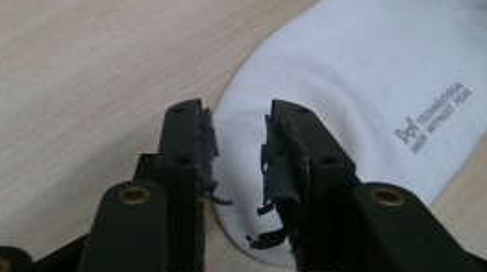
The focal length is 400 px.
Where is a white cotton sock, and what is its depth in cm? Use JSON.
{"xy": [413, 54], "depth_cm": 16.2}
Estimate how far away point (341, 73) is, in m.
0.151
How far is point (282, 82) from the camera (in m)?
0.142
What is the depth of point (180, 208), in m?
0.068
